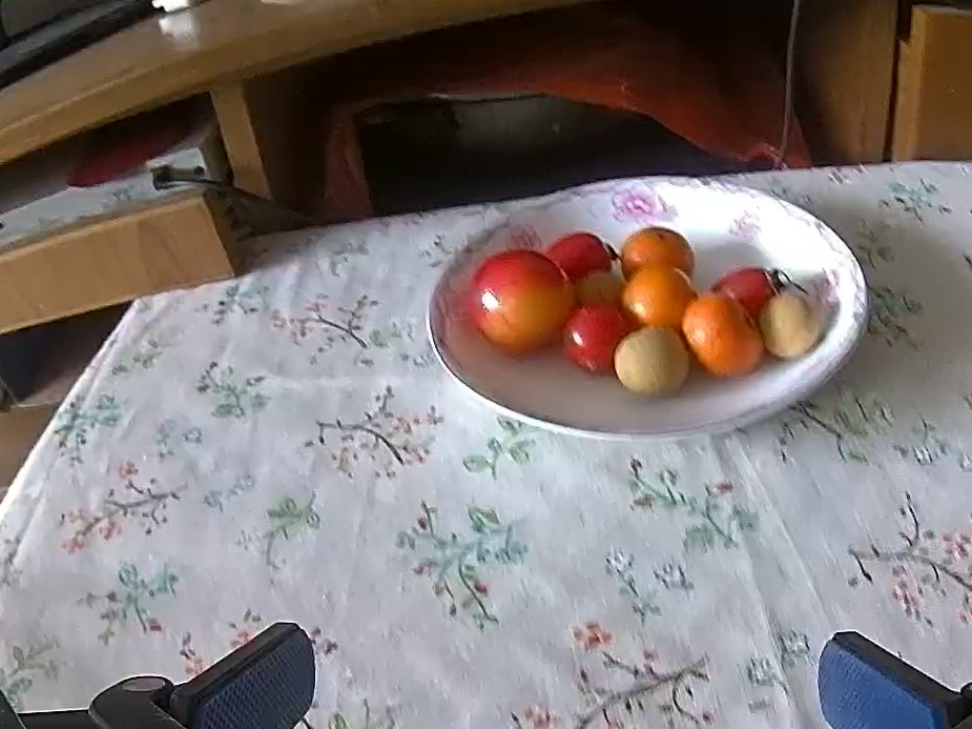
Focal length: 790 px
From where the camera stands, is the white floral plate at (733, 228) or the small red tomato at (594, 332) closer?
The small red tomato

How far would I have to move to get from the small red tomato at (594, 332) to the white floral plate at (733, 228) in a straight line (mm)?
111 mm

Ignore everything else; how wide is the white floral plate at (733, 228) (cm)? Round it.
18 cm

